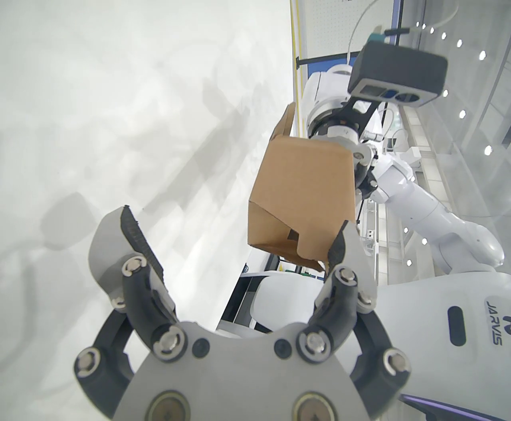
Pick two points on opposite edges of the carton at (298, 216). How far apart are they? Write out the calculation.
True size ≈ 12.0 cm
Opposite edges: (284, 257), (326, 140)
Apparent size = √((326 − 284)² + (257 − 140)²) = 124 px
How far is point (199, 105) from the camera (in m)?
0.222
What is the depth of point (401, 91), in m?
0.142
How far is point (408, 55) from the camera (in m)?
0.130
